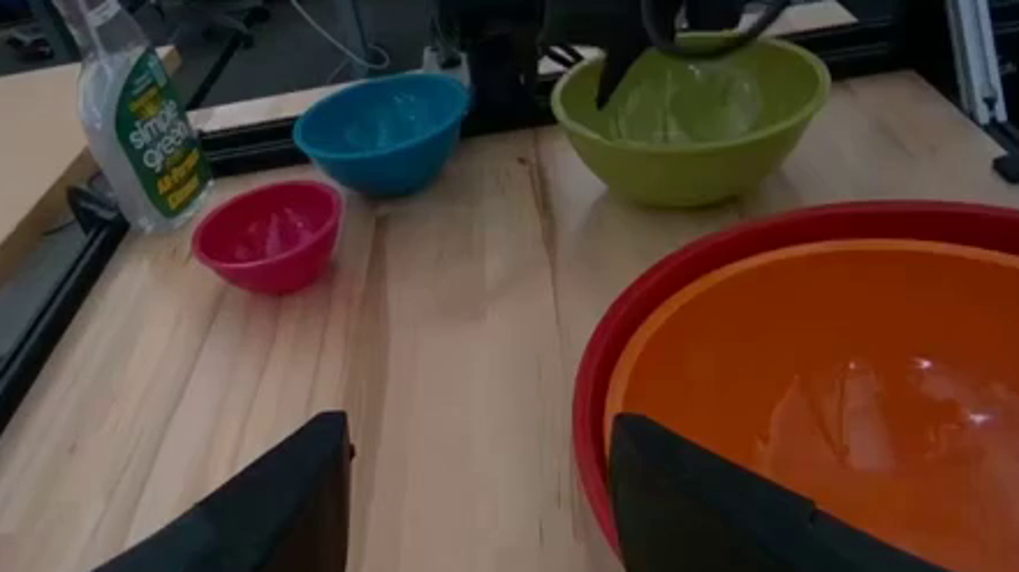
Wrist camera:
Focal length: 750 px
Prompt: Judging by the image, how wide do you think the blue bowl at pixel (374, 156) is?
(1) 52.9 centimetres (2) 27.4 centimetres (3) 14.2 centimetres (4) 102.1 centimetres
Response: 3

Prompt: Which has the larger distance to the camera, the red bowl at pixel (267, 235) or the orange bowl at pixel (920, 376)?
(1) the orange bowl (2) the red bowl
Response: 2

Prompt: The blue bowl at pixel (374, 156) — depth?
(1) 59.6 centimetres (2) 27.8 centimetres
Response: 1

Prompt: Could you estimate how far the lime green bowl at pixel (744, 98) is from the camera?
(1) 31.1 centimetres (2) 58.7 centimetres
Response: 2

